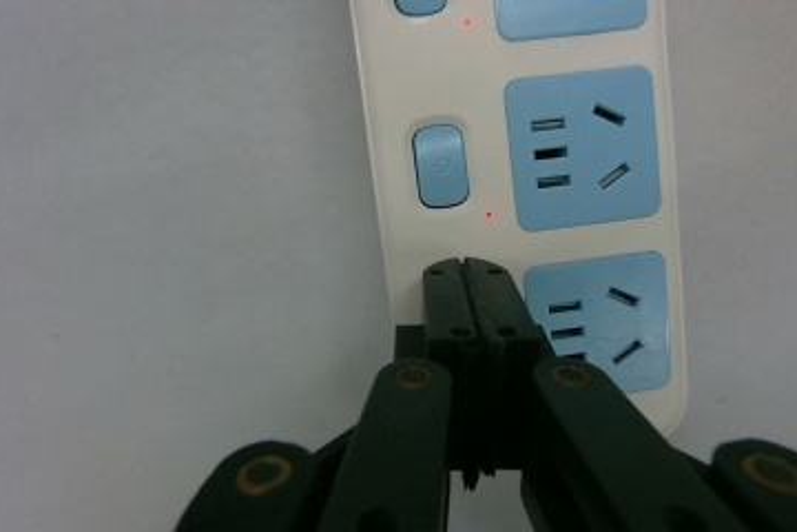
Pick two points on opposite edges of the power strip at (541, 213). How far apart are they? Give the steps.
Physical size ≈ 7.3 cm
Edges: (382, 223), (676, 206)
Apparent size = √((676 − 382)² + (223 − 206)²) = 294 px
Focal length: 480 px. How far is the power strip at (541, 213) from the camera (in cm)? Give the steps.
Depth = focal length × physical size / apparent size = 480 × 7.3 / 294 = 11.9 cm
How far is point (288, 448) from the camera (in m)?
0.061
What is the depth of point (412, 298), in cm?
11.4
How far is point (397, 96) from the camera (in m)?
0.110
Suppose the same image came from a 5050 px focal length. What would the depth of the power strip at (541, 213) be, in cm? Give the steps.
Depth = focal length × physical size / apparent size = 5050 × 7.3 / 294 = 125.4 cm
